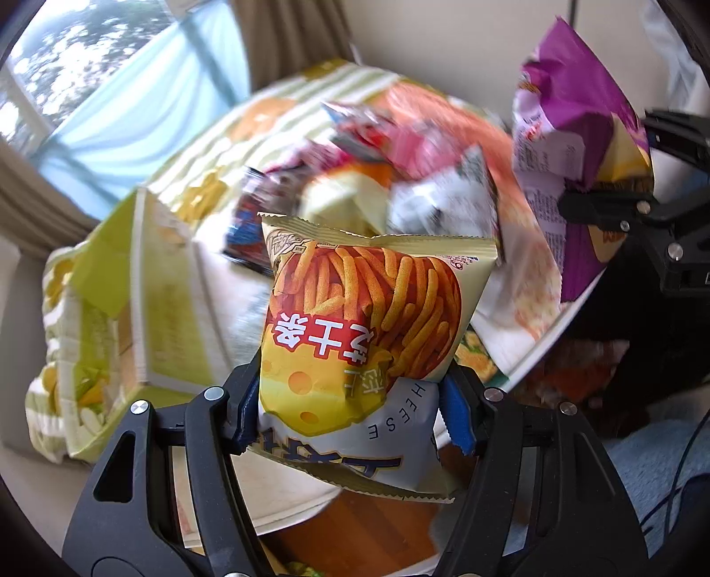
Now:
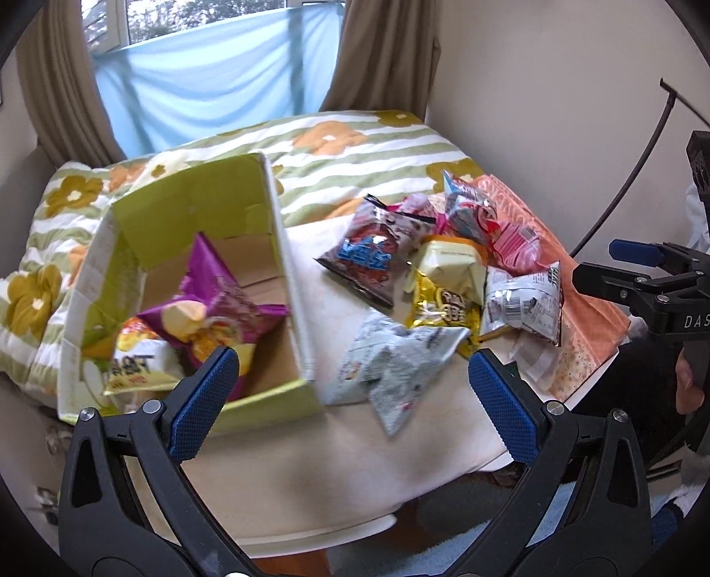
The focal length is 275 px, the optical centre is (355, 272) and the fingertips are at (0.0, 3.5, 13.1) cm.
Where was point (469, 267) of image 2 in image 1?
[352, 201]
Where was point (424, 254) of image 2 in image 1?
[303, 205]
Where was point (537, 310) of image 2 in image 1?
[449, 224]
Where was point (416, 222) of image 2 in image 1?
[285, 176]
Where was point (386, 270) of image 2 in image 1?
[262, 240]
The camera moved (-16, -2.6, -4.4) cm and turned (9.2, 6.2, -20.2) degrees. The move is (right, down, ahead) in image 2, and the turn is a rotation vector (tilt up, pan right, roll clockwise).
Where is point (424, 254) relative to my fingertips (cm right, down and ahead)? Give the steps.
Same point in image 1: (303, 205)
Lens distortion: small
With the camera's turn undone = (303, 205) rotated by (-9.2, -6.2, 20.2) degrees = (293, 230)
Disparity in x = 293 - 424 = -131 px
Pixels from centre = 293 - 355 = -62 px
Depth = (focal length × move right - pixels from centre × move ahead) / disparity = (275 × (-16) - (-62) × (-4.4)) / (-131) = (-4400 - 272.8) / (-131) = -4672.8 / (-131) = 35.7 cm
Right of the camera ≈ 9.2 cm
Down from the camera ≈ -2.4 cm
From the fingertips = (right, down, depth) - fingertips = (9.2, -2.4, 35.7) - (0.0, 3.5, 13.1) = (9.2, -5.9, 22.6) cm
Between the fingers? no
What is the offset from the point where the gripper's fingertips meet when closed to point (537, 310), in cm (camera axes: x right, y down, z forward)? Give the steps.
Same point in image 1: (449, 224)
Lens distortion: too large to triangulate
Depth ≈ 27.7 cm
Right of the camera ≈ 22.0 cm
Down from the camera ≈ 4.7 cm
From the fingertips = (right, down, depth) - fingertips = (22.0, 4.7, 27.7) - (0.0, 3.5, 13.1) = (22.0, 1.2, 14.6) cm
Between the fingers? no
